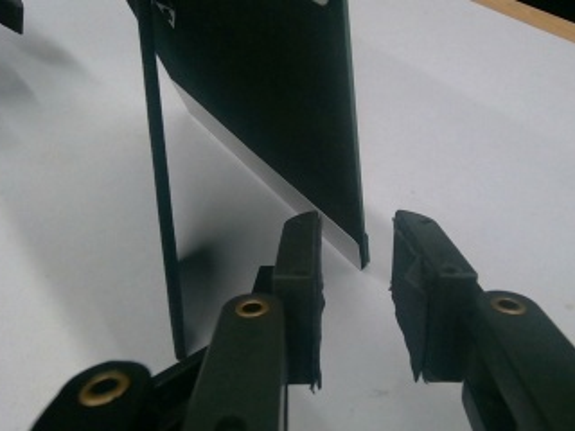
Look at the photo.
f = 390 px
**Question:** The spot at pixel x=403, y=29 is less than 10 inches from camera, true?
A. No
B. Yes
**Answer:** A

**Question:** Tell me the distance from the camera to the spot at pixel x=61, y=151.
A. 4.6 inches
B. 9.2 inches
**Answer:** B

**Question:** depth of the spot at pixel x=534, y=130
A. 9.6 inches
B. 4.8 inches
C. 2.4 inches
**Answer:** A

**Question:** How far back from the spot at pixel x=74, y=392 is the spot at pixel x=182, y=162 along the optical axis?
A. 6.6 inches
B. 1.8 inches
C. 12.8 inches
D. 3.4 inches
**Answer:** A

